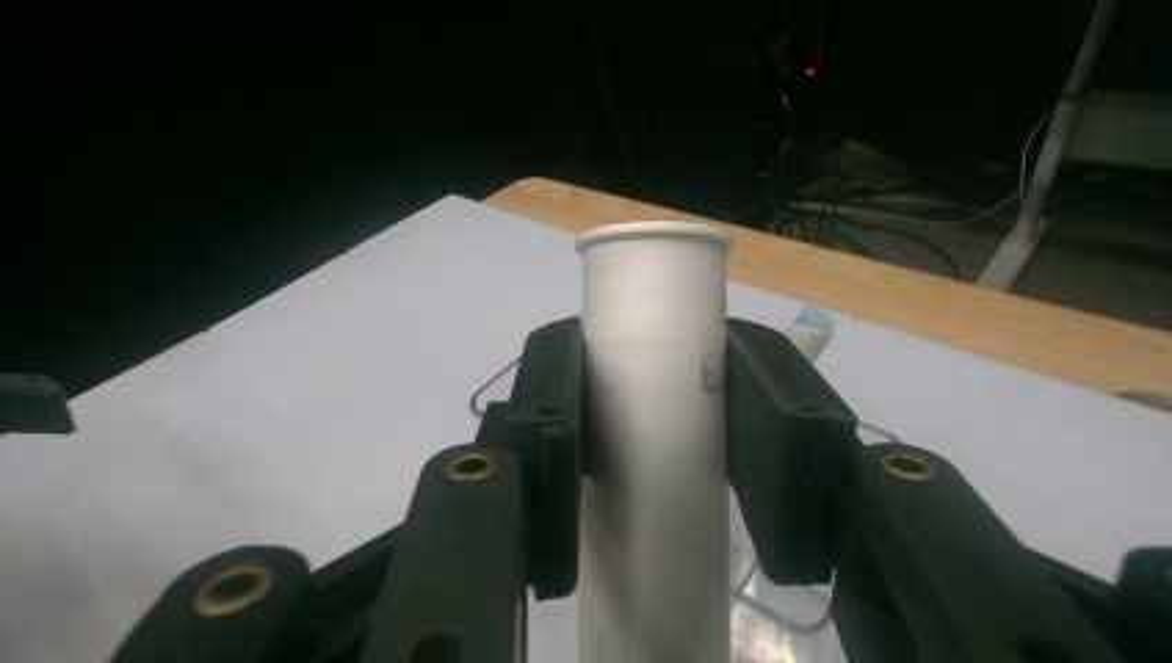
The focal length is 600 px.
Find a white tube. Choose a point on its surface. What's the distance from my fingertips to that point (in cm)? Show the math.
Where the fingertips would meet: pixel (633, 366), depth ≈ 11.2 cm
White tube: pixel (653, 573), depth ≈ 7.7 cm
Forward = object depth - fingertip depth = 7.7 - 11.2 = -3.5 cm
Right of the fingertips ≈ 0.0 cm
Down from the fingertips ≈ 2.5 cm
Straight-line distance = √(forward² + right² + down²) = √((-3.5)² + 0.0² + 2.5²) = 4.3 cm
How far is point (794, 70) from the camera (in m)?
1.804
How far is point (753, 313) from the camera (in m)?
0.390
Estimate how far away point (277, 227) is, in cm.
83.9
